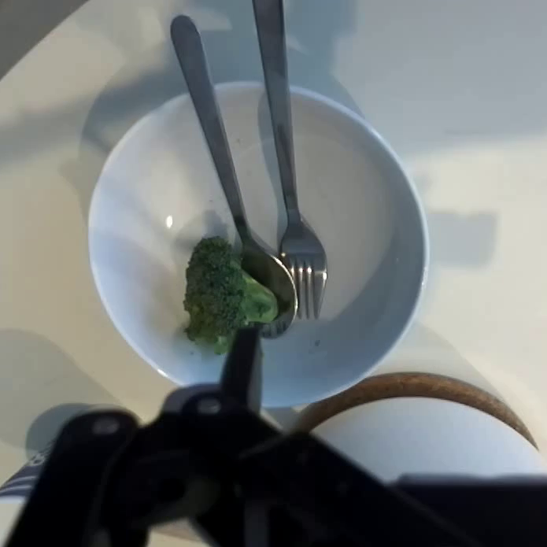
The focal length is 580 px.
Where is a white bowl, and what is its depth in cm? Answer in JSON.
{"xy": [160, 207], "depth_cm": 32.7}
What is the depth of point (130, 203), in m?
0.312
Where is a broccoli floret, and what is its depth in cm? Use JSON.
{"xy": [230, 304], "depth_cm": 33.1}
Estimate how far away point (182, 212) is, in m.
0.333
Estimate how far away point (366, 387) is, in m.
0.375
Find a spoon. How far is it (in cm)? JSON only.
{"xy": [261, 264], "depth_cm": 33.9}
